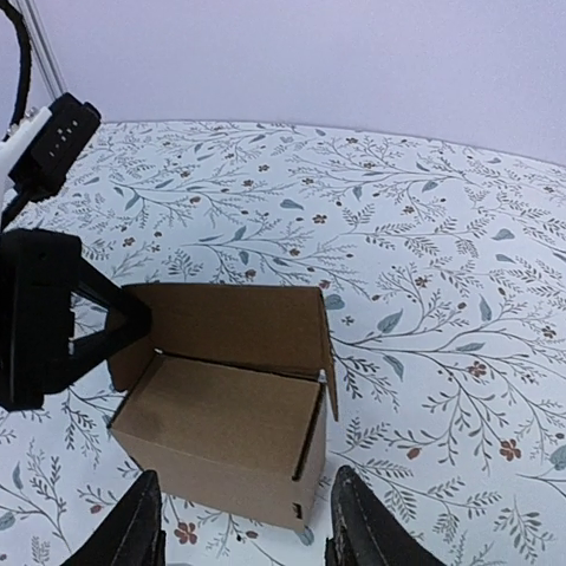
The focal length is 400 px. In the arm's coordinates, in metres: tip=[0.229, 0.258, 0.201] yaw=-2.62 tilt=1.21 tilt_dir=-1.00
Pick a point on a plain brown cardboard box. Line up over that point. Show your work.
Plain brown cardboard box: pixel (221, 412)
Where the gripper would land: (286, 552)
Gap right in the picture: about -0.025 m
Gap up in the picture: about 0.066 m
Picture right, in the arm's axes = (cos(yaw), sin(yaw)) = (cos(-2.62), sin(-2.62)) = (-0.867, -0.498)
Picture up, in the arm's axes = (-sin(yaw), cos(yaw)) = (0.498, -0.867)
Move = gap right * picture right + gap up * picture up = -0.025 * (-0.867, -0.498) + 0.066 * (0.498, -0.867) = (0.055, -0.045) m
New position = tip + move = (0.229, 0.258) + (0.055, -0.045) = (0.284, 0.213) m
Distance to move = sqrt(0.055^2 + (-0.045)^2) = 0.071 m
Lined up before the move (within 0.02 m)? 0.071 >= 0.02, so no
